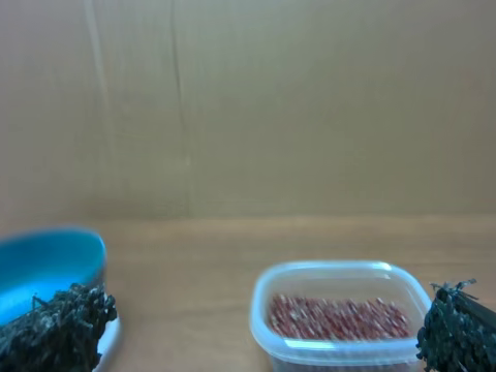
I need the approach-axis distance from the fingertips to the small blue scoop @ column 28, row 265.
231 millimeters

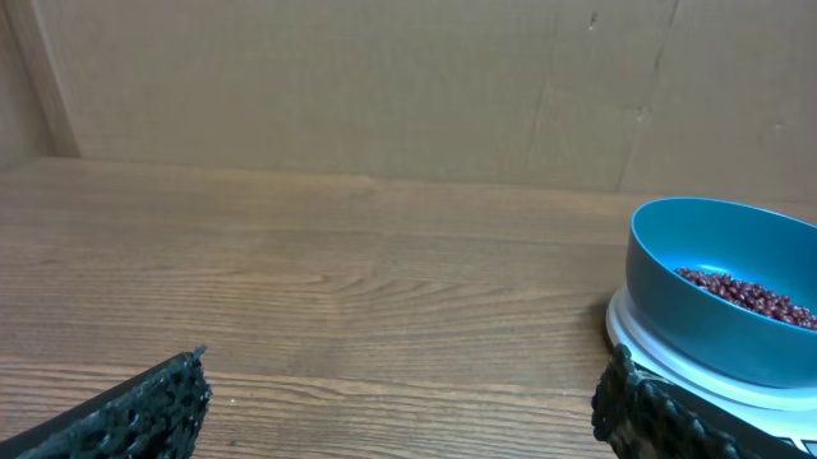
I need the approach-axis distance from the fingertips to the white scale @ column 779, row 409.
116 millimeters

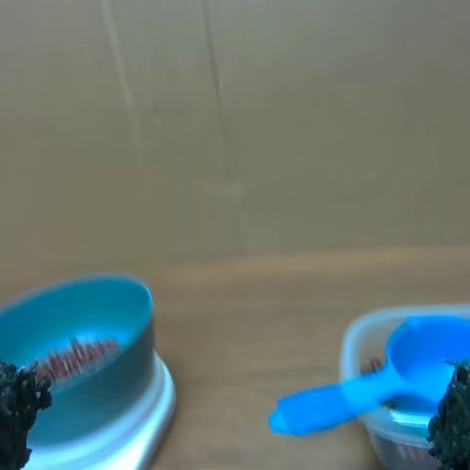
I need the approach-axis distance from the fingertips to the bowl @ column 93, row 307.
276 millimeters

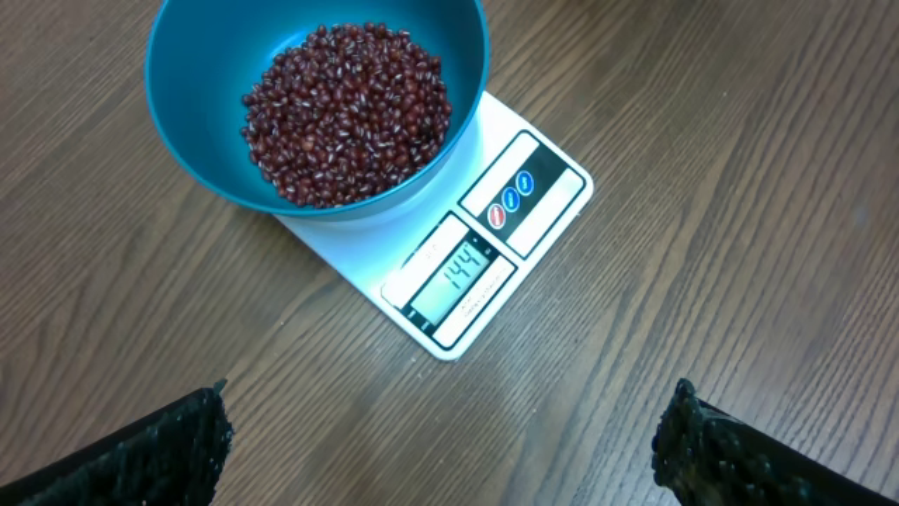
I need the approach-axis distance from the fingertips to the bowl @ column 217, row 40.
212 millimeters

